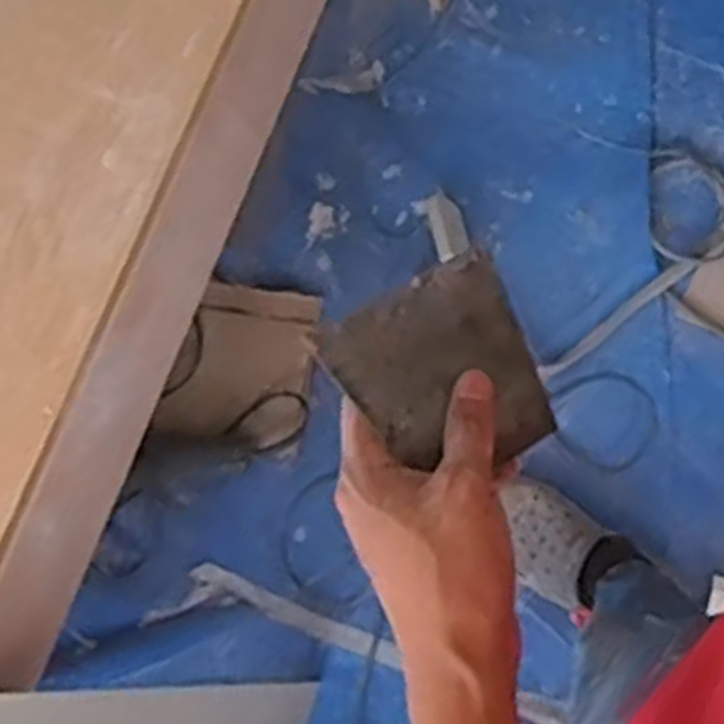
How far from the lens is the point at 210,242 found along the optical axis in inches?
43.25

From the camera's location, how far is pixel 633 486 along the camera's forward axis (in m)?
1.425

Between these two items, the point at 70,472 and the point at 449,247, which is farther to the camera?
the point at 449,247

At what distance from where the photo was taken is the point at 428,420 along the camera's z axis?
535 millimetres

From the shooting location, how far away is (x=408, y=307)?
1.775 ft

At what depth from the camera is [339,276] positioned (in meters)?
1.545

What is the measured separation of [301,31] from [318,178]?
0.436 meters

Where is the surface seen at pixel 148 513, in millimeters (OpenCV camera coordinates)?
(-274, 190, 1572)

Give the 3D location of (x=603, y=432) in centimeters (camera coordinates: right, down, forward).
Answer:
(31.0, 8.9, 144.0)

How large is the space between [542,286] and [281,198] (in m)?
0.381

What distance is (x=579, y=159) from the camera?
1.528 meters

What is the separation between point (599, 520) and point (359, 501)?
0.974 meters

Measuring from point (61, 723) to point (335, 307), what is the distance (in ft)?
1.918

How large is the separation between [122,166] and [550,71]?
0.786 m

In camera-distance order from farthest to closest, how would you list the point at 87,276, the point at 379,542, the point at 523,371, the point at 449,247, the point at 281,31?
the point at 449,247 > the point at 281,31 > the point at 87,276 > the point at 523,371 > the point at 379,542

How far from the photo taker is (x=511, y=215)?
153.2cm

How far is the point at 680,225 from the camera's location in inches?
57.80

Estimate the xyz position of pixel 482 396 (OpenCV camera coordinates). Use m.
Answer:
(0.057, 0.015, 0.532)

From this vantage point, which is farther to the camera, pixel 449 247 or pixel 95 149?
pixel 449 247

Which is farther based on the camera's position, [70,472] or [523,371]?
[70,472]

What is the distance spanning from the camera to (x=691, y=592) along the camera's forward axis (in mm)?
1408

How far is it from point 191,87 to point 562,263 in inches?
27.75

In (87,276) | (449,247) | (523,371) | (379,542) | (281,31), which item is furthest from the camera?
(449,247)
